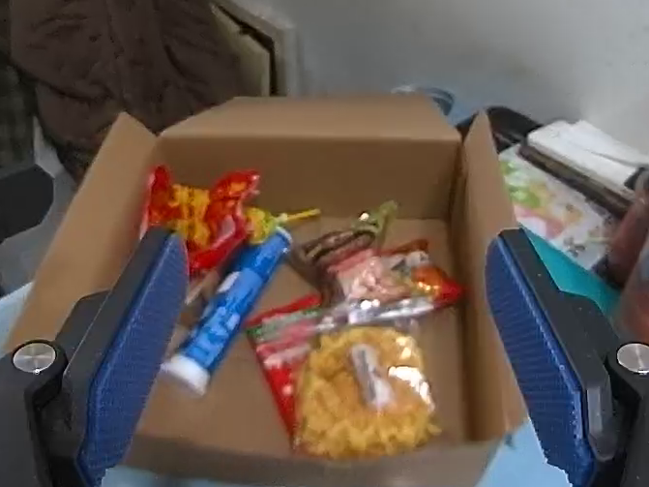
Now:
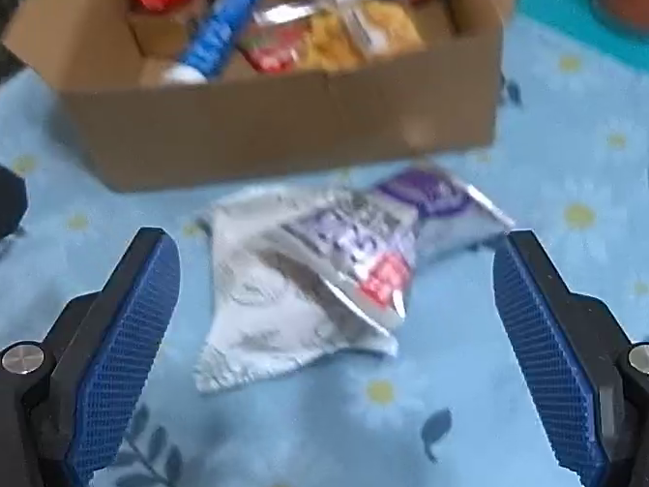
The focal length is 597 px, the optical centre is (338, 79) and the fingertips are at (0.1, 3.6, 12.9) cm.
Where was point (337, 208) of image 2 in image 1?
out of view
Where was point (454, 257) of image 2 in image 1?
out of view
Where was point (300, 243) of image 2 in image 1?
out of view
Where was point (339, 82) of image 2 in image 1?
[335, 466]
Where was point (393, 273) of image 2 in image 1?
out of view
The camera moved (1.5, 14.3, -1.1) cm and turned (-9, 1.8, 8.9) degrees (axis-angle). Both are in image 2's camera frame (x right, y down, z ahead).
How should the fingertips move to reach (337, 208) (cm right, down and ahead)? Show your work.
Same point in image 1: out of view, so can't triangulate
Estimated depth: about 25.1 cm
Right of the camera = (x - centre x) * depth / focal length = (337 - 338) * 25.1 / 597 = 0.0 cm
Down from the camera = (y - centre y) * depth / focal length = (208 - 79) * 25.1 / 597 = 5.4 cm
From the fingertips = (right, down, depth) - fingertips = (0.0, 5.4, 25.1) - (0.1, 3.6, 12.9) = (-0.1, 1.8, 12.2) cm
Between the fingers? no
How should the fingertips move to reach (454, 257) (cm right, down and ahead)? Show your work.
Same point in image 1: out of view, so can't triangulate
Estimated depth: about 28.3 cm
Right of the camera: about 5.7 cm
Down from the camera: about 8.8 cm
From the fingertips = (right, down, depth) - fingertips = (5.7, 8.8, 28.3) - (0.1, 3.6, 12.9) = (5.6, 5.2, 15.4) cm
Between the fingers? no
